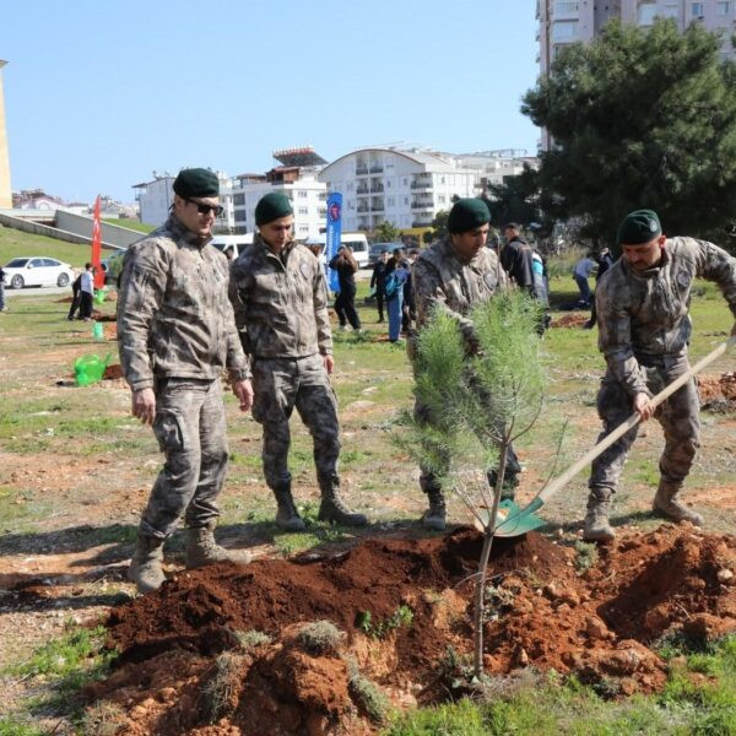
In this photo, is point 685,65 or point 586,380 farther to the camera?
point 685,65

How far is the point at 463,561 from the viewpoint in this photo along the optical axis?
455 centimetres

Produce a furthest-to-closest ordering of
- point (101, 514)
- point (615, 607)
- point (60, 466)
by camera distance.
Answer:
point (60, 466) → point (101, 514) → point (615, 607)

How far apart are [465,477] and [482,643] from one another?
2.35 feet

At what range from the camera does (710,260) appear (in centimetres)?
536

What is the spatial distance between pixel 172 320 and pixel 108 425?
532 cm

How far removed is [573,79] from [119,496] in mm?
20752

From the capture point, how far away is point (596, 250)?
24578mm

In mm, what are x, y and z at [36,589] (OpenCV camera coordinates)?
(-1802, 1202, 4996)

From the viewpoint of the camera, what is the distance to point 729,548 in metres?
4.38

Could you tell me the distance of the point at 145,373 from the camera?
447cm

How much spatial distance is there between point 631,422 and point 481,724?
2.18 meters

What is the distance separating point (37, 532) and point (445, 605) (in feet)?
10.4

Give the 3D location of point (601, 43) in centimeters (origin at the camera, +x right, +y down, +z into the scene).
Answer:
(618, -858, 2433)

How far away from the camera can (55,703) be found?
3660 millimetres

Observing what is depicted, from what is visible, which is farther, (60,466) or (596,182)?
(596,182)

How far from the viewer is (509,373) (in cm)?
346

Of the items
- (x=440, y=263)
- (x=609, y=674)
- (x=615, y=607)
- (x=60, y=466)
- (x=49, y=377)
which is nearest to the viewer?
(x=609, y=674)

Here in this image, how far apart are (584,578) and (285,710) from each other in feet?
6.31

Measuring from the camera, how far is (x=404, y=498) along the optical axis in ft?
21.6

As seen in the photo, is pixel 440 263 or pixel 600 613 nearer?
pixel 600 613

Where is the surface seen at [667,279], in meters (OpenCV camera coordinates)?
(1.69, -0.50, 5.20)

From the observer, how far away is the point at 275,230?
18.2 feet
